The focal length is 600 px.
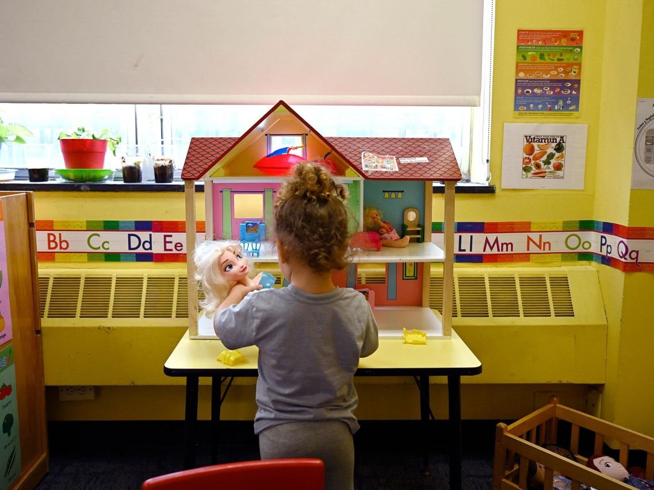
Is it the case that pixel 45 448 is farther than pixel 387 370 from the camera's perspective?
Yes

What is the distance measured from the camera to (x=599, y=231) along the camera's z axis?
8.79ft

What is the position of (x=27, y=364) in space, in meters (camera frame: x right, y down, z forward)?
(-1.17, 0.47, 2.31)

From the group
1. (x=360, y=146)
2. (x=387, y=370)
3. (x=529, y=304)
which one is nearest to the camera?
(x=387, y=370)

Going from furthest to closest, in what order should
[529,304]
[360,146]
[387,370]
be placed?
[529,304] > [360,146] > [387,370]

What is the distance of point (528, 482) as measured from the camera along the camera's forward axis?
2.26 m

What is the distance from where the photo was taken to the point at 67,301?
2.62 m

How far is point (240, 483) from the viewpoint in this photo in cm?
107

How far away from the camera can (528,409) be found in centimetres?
282

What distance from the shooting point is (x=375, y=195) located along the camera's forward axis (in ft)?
7.98

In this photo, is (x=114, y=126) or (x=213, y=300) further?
(x=114, y=126)

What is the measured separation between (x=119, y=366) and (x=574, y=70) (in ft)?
7.76

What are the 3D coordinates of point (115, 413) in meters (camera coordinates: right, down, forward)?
(-0.98, 0.78, 2.75)

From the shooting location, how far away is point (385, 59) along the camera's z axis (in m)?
2.60

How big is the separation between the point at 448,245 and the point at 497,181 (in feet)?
2.20

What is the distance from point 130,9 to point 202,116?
546 mm

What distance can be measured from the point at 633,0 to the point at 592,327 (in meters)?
1.35

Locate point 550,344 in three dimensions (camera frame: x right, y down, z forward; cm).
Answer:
(98, 44, 267)

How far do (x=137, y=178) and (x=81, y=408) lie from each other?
42.9 inches

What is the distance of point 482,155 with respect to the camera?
107 inches

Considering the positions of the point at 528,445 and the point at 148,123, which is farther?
the point at 148,123

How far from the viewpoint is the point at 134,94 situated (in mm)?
2581

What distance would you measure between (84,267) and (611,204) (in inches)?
91.7
